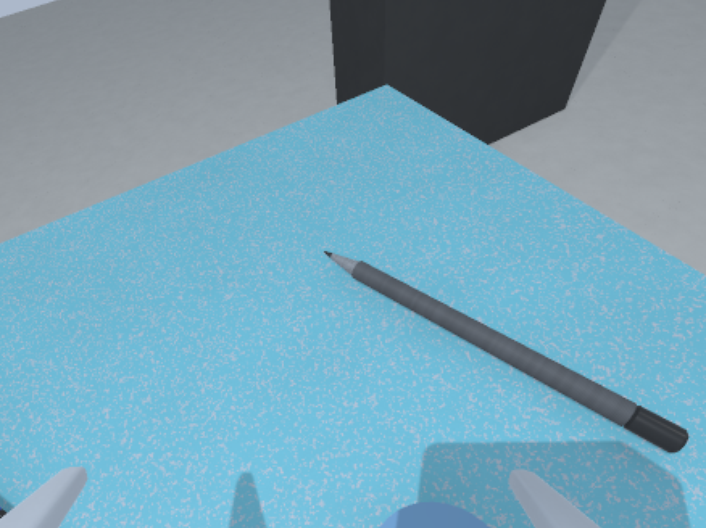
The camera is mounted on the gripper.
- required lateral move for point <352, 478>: Right.
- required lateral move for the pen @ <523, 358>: Right.
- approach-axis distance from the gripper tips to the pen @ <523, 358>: 5.9 centimeters.
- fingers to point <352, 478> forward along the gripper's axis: 3.9 centimeters.
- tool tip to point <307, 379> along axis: 7.0 centimeters.
